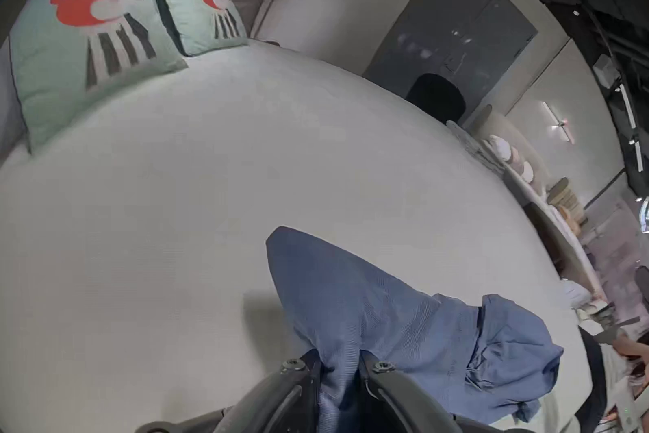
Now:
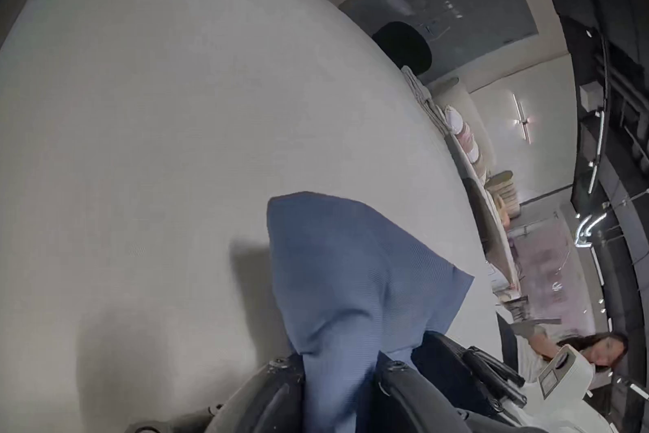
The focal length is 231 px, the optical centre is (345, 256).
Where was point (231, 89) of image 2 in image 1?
[402, 232]
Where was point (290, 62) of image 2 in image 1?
[408, 191]
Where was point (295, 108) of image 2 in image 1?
[429, 231]
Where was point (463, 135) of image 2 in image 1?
[513, 159]
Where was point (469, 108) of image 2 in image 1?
[511, 131]
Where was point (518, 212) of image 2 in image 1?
[585, 216]
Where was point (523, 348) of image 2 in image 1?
[608, 354]
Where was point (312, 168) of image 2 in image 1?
[450, 268]
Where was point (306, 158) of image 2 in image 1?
[446, 263]
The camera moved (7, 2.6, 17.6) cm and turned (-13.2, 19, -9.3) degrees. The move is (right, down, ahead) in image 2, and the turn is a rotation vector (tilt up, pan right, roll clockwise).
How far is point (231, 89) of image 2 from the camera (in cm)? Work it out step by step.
Same point in image 1: (402, 232)
Lens distortion: too large to triangulate
Depth ≈ 13.0 cm
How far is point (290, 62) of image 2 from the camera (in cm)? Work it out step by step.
Same point in image 1: (408, 191)
Lens distortion: too large to triangulate
Depth ≈ 19.7 cm
